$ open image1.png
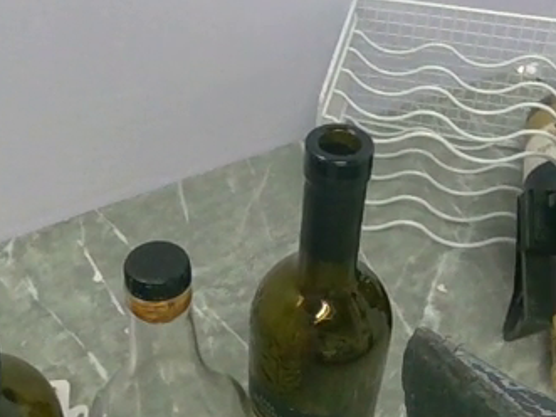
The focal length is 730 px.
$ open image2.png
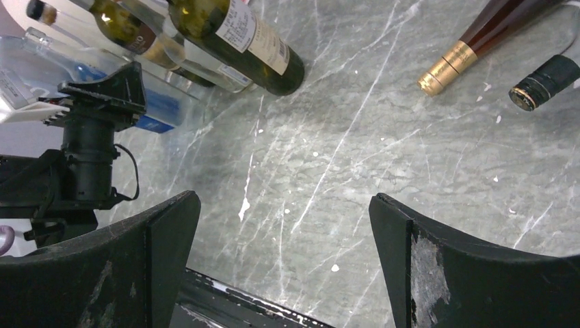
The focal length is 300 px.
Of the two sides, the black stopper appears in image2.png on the right.
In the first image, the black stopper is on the left.
